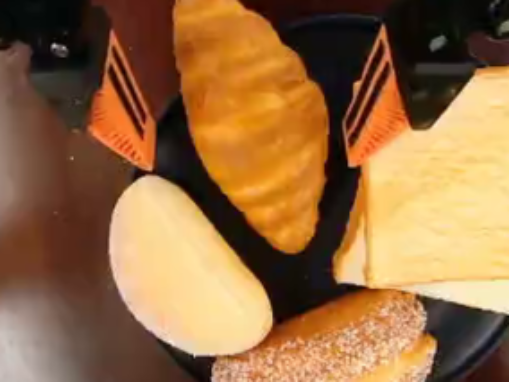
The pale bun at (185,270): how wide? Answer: Around 0.061 meters across.
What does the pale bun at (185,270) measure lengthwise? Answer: My estimate is 0.105 meters.
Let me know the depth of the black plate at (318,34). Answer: Roughly 0.205 meters from the viewpoint.
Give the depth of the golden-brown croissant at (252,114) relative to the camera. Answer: I'd say 0.172 meters.
